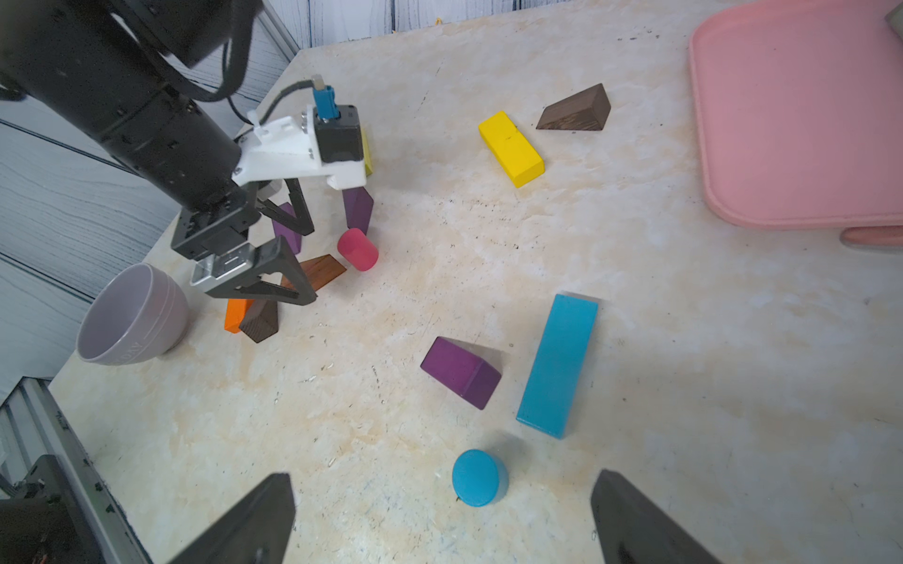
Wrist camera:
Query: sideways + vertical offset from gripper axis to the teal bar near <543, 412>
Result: The gripper should go 6.2 cm right and 6.4 cm down.
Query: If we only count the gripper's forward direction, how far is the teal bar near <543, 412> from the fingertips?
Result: About 9.0 cm, forward only.
